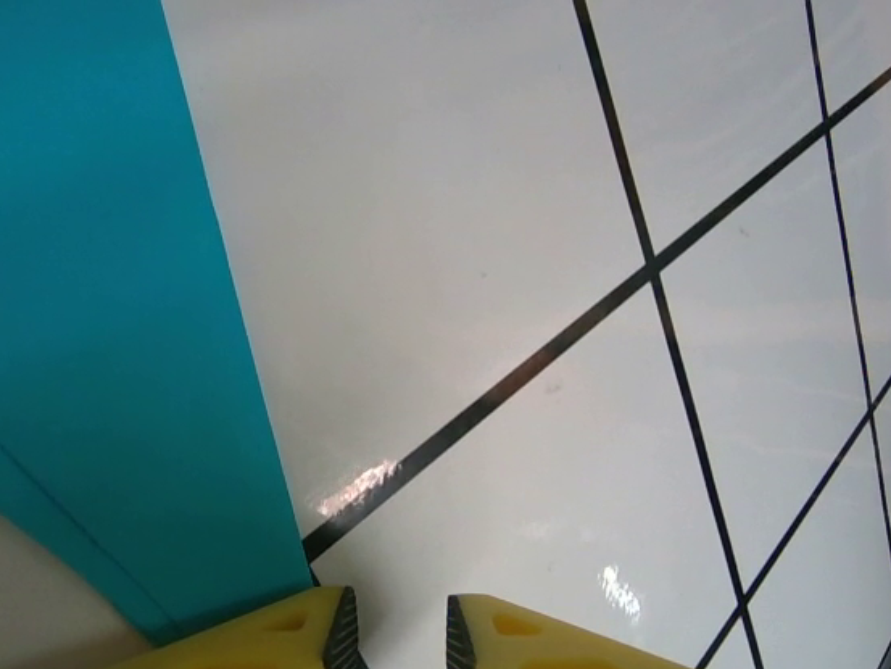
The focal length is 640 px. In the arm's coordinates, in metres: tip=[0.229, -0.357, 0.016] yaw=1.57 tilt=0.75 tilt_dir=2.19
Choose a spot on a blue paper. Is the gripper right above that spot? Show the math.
Blue paper: at (58, 289)
Spot straight below the gripper: (370, 605)
Offset right in the picture ≈ -0.044 m
Offset up in the picture ≈ 0.047 m
Picture right, in the arm's axes = (cos(yaw), sin(yaw)) = (cos(1.57), sin(1.57)) = (0.001, 1.000)
Picture up, in the arm's axes = (-sin(yaw), cos(yaw)) = (-1.000, 0.001)
Move = offset right × picture right + offset up × picture up = -0.044 × (0.001, 1.000) + 0.047 × (-1.000, 0.001) = (-0.047, -0.044) m
New position = tip + move = (0.229, -0.357) + (-0.047, -0.044) = (0.182, -0.401) m
Length of the move = √((-0.047)² + (-0.044)²) = 0.064 m
Lined up (within 0.02 m)? 0.064 ≥ 0.02, so no
